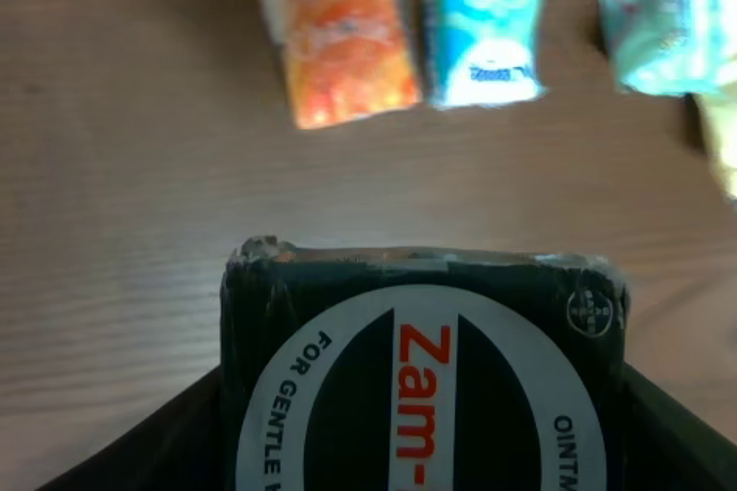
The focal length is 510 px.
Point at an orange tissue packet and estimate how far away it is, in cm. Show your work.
Position in the image: (334, 27)
Opposite edges: (273, 35), (400, 10)
Size in the image = √((400 - 273)² + (35 - 10)²) = 129 px
Actual size ≈ 5.0 cm
Distance = focal length · actual size / size in the image = 510 · 5.0 / 129 = 19.8 cm
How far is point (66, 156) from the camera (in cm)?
20.5
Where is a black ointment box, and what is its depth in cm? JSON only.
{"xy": [424, 374], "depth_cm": 7.3}
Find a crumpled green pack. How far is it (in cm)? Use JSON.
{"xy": [658, 10], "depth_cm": 22.1}
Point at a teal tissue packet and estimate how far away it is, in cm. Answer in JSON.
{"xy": [483, 16], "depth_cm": 20.7}
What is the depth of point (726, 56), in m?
0.24
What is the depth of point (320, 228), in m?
0.24
